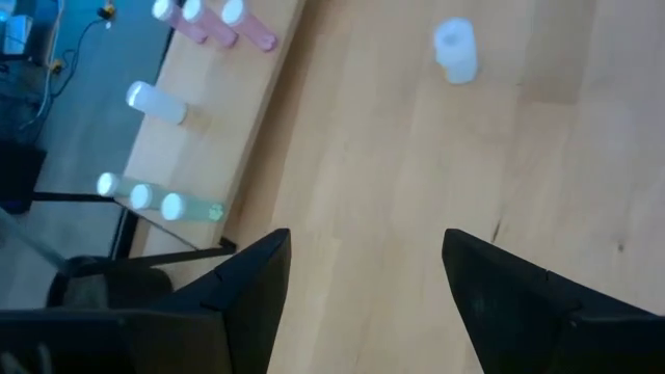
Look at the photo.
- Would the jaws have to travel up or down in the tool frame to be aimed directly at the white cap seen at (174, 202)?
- You'd move down.
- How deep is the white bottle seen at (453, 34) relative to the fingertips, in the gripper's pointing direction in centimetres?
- About 21.1 cm.
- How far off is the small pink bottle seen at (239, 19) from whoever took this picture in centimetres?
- Looks like 33.2 cm.
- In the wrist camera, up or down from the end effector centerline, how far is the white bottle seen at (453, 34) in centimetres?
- I'd say 8.2 cm up.
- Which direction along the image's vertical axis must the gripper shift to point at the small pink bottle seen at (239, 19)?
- Up, in the image.
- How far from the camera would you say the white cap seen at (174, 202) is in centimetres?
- Close to 32.6 cm.
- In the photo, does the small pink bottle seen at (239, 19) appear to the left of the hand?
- yes
